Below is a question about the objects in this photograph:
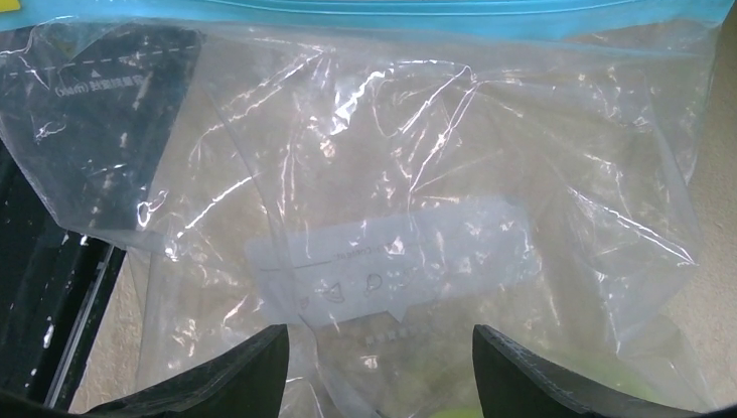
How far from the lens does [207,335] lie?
0.19 m

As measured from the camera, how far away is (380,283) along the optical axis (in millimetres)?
184

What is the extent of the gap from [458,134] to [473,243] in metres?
0.05

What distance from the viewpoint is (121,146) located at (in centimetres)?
19.4

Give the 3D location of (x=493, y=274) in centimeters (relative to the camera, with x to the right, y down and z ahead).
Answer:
(5.4, 2.8, 18.4)

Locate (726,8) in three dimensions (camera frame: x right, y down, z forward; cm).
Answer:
(15.8, -8.8, 18.7)

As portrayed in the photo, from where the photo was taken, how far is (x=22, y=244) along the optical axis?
0.634 ft

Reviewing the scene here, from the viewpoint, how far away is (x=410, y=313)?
0.599 ft

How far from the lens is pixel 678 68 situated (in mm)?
191

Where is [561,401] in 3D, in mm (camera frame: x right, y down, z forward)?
(34, 34, 75)

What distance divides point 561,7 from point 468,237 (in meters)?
0.11

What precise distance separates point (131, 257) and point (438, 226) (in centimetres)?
13.5

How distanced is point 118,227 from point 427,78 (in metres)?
0.15

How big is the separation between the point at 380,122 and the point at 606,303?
0.13 meters

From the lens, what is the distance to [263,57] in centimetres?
20.0

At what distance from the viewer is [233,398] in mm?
89

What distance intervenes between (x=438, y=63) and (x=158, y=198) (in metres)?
0.14

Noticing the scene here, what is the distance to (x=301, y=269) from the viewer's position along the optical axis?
18.7 cm
